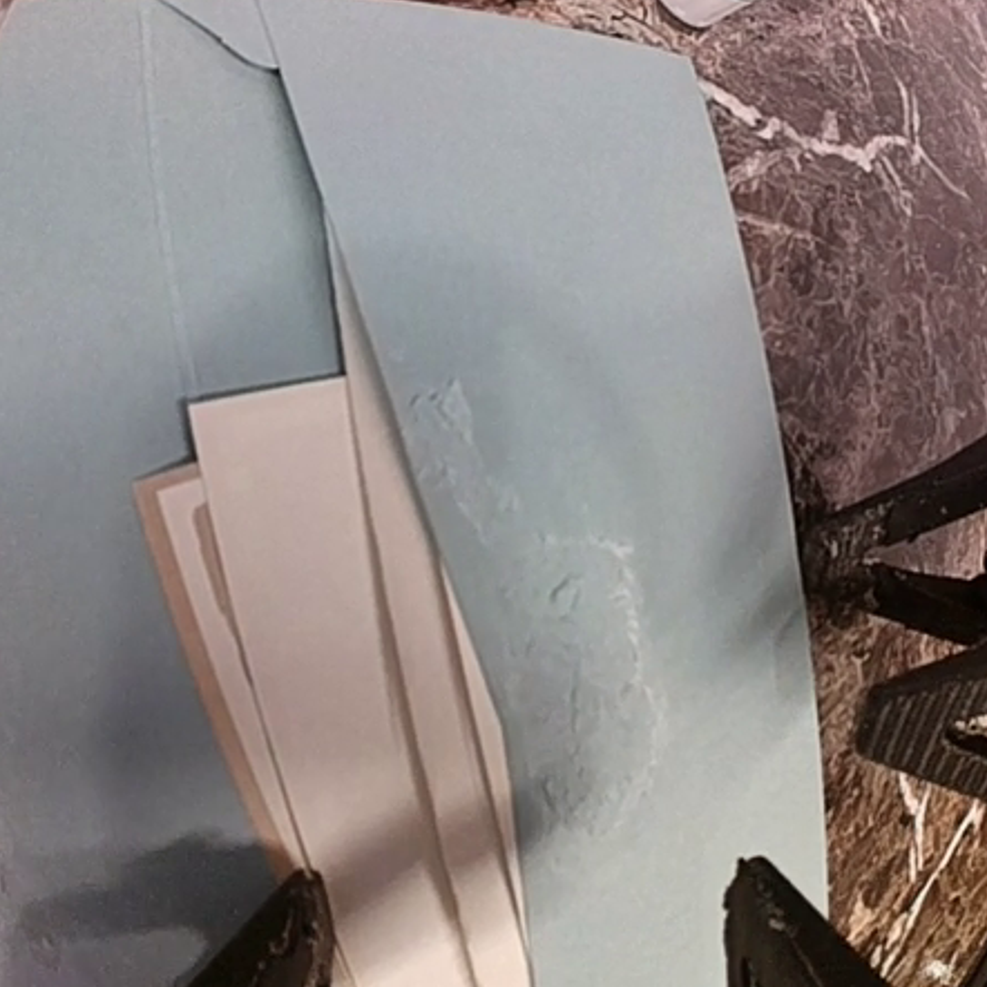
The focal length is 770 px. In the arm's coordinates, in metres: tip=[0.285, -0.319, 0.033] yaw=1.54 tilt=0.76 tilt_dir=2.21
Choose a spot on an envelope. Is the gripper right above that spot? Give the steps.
Envelope: at (512, 175)
Where the gripper would land: (465, 861)
Gap right in the image ≈ 0.011 m
Gap up in the image ≈ 0.105 m
Image right, in the arm's axes = (cos(yaw), sin(yaw)) = (cos(1.54), sin(1.54)) = (0.031, 1.000)
Image up, in the arm's axes = (-sin(yaw), cos(yaw)) = (-1.000, 0.031)
Move = gap right × image right + gap up × image up = 0.011 × (0.031, 1.000) + 0.105 × (-1.000, 0.031) = (-0.105, 0.014) m
Target = tip + move = (0.285, -0.319) + (-0.105, 0.014) = (0.180, -0.305) m
Distance to move = √((-0.105)² + 0.014²) = 0.106 m
Lined up (within 0.02 m)? 0.106 ≥ 0.02, so no
